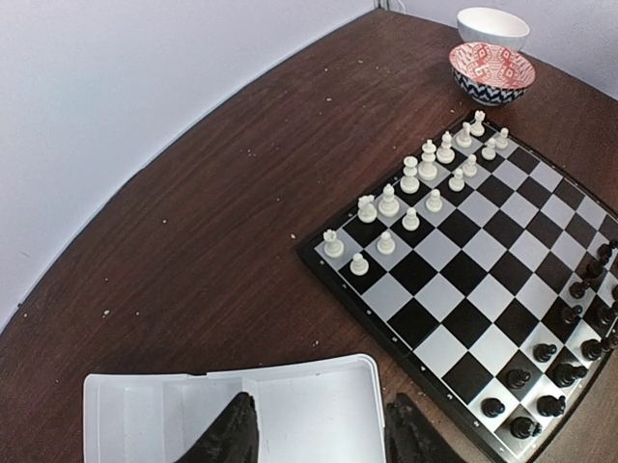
In this image, the depth of the point at <302, 183> is roughly 36.6 centimetres.
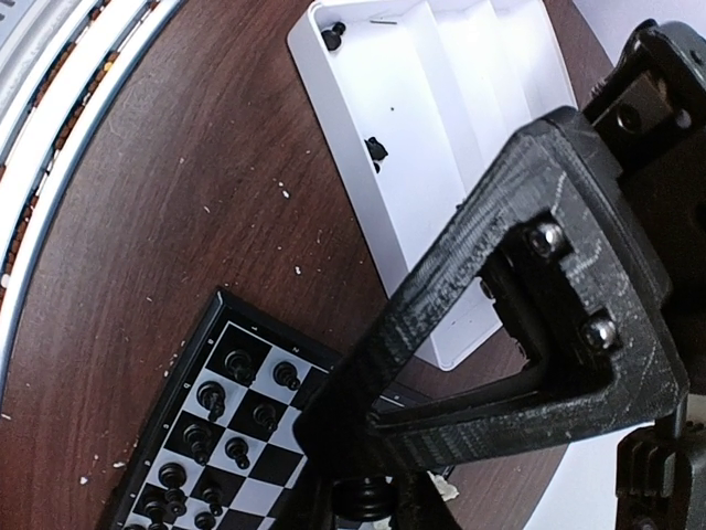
In this image, the depth of the point at <389, 334> is roughly 6.6 centimetres.
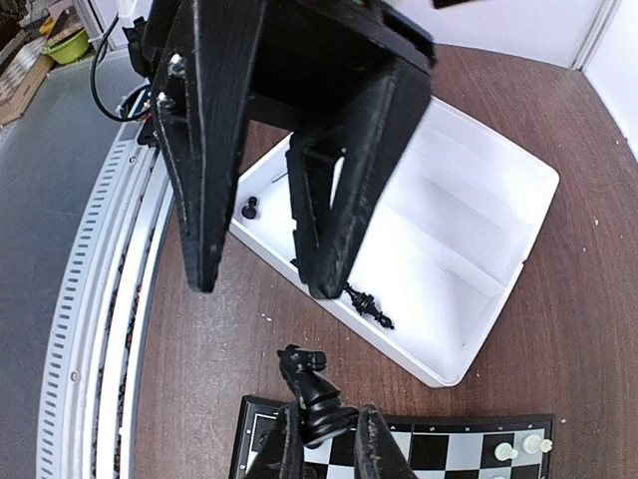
In this image, the depth of the point at <507, 246> is roughly 32.4 centimetres.
